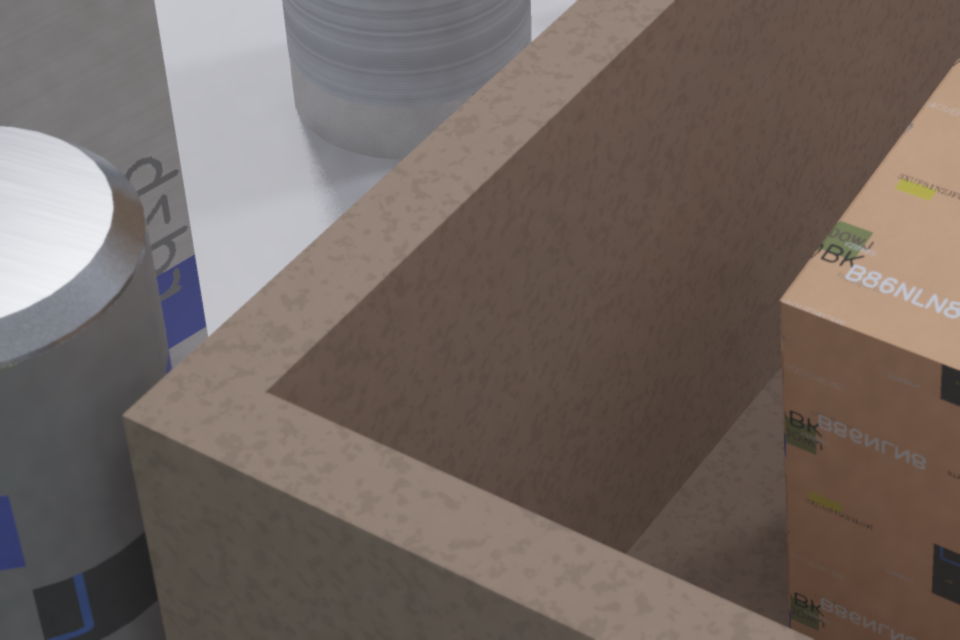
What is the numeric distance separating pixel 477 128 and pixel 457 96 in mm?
184

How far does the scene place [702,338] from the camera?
1.472ft

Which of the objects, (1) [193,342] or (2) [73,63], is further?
(1) [193,342]

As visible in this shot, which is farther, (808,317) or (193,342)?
(193,342)

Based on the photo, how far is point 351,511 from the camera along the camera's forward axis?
0.303 m

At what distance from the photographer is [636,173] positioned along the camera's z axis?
1.303 feet

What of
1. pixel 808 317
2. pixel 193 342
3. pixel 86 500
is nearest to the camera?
pixel 86 500

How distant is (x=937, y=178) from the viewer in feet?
1.250

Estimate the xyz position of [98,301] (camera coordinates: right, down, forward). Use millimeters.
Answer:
(-51, -2, 320)

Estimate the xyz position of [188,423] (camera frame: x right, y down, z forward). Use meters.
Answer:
(-0.039, 0.014, 0.317)

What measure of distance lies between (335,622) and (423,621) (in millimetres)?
18

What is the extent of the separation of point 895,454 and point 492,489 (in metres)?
0.066

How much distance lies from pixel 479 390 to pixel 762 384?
124mm

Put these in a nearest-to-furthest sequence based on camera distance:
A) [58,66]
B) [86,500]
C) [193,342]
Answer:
[86,500], [58,66], [193,342]

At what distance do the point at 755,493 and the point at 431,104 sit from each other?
0.132m

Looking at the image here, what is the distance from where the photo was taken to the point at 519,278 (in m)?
0.374

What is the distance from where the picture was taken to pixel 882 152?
49.8cm

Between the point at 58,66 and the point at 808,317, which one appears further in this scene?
the point at 58,66

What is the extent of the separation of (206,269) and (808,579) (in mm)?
172

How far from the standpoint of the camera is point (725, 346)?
46.0 centimetres

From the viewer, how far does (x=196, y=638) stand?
0.343 m

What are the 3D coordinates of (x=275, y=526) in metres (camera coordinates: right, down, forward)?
(-0.027, 0.027, 0.312)

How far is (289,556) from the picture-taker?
1.033 ft
